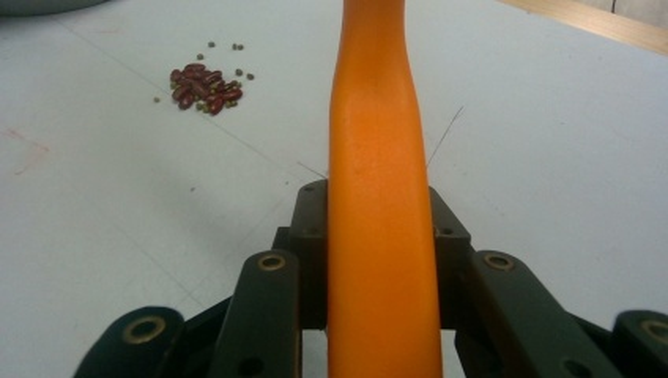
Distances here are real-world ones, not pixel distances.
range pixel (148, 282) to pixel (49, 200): 9.1 cm
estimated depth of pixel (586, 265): 19.0 cm
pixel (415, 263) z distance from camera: 7.3 cm
